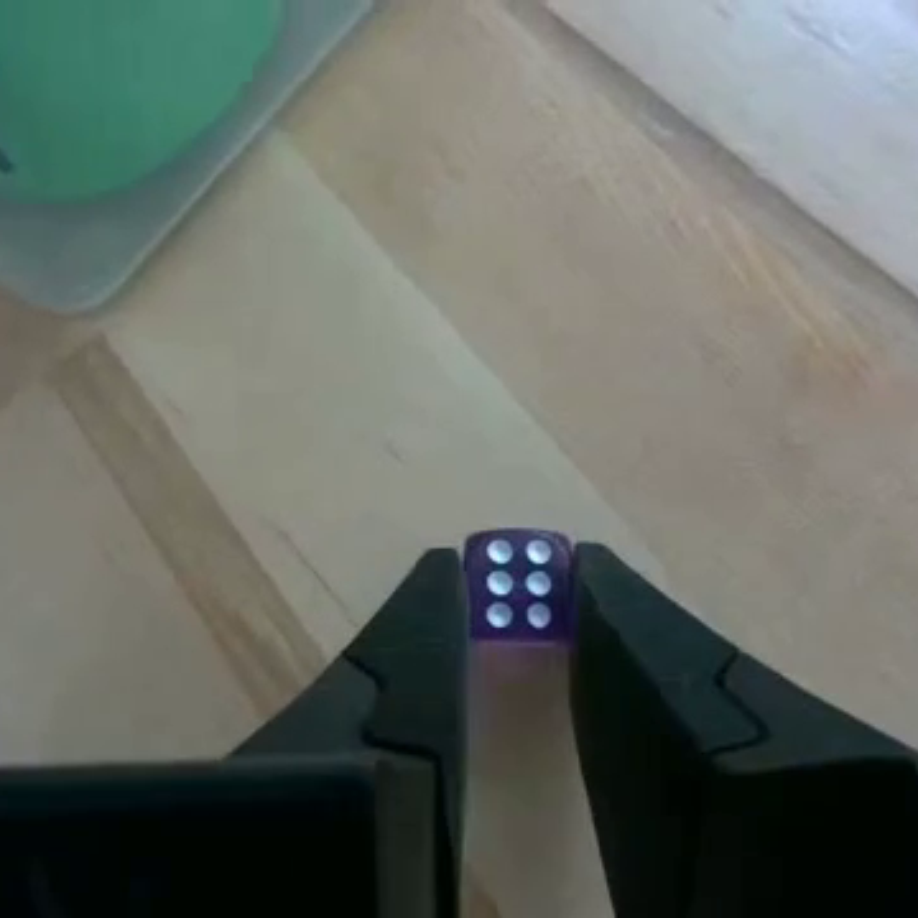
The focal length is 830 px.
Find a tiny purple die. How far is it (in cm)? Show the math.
Pixel: (516, 559)
Edge pixels: (518, 529), (518, 641)
Size in pixels = 641 − 529 = 112 px
True size ≈ 1.5 cm
Depth = focal length × true size ÷ size in pixels = 830 × 1.5 ÷ 112 = 11.1 cm
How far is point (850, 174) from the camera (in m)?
0.122
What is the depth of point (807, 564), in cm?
10.8
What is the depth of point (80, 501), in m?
0.126
